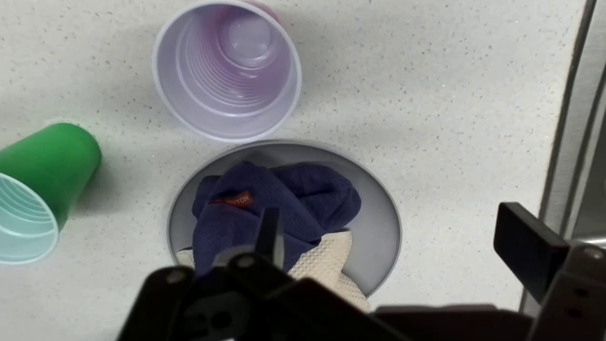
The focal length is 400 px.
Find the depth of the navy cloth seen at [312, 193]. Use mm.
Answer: around 394 mm
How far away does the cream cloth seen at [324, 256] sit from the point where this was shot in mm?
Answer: around 436 mm
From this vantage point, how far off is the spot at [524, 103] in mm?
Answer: around 383 mm
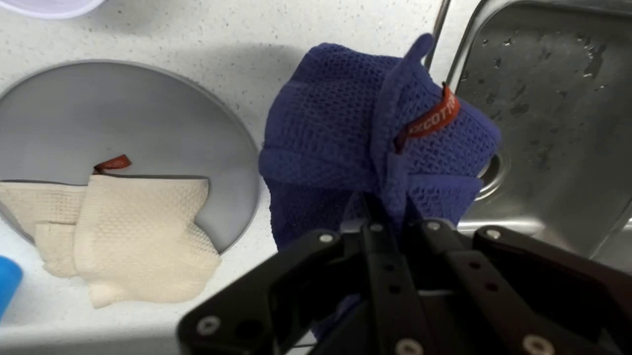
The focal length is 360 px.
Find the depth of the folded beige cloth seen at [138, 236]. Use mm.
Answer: around 368 mm
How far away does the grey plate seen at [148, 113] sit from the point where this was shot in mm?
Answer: around 350 mm
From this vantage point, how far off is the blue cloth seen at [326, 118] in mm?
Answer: around 161 mm
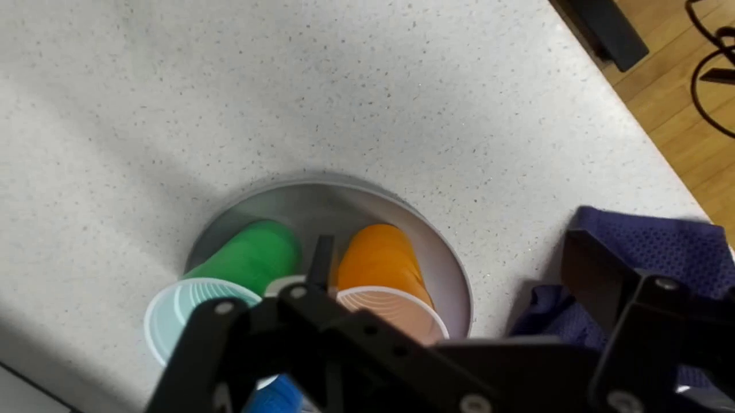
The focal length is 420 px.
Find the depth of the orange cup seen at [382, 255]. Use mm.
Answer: around 298 mm
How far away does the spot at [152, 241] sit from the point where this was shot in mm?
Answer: around 384 mm
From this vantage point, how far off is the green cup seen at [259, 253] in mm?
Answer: around 300 mm
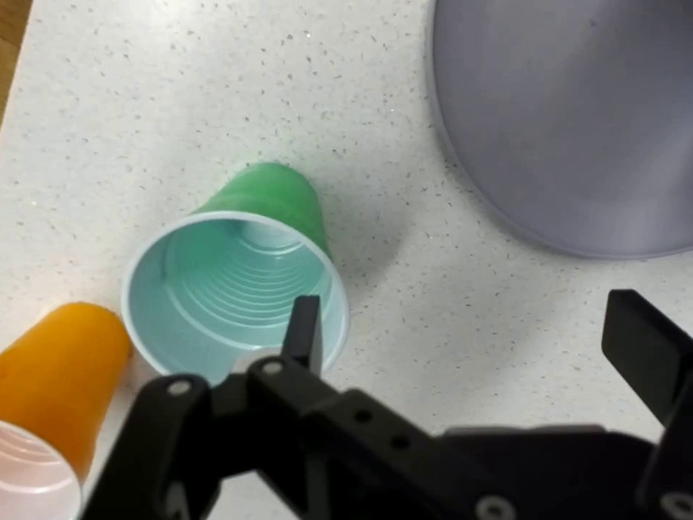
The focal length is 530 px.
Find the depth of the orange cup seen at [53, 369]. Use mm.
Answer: around 291 mm
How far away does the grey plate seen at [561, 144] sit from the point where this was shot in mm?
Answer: around 302 mm
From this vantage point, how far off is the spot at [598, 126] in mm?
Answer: around 298 mm
